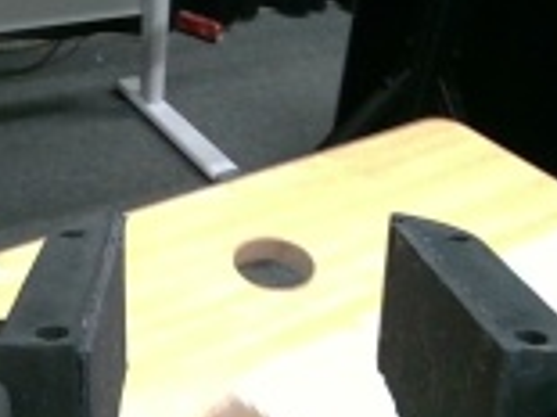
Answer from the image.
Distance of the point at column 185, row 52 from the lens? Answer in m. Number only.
2.24

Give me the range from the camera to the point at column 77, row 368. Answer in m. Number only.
0.07

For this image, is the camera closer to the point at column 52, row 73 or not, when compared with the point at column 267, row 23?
yes

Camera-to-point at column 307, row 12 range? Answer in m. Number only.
2.62

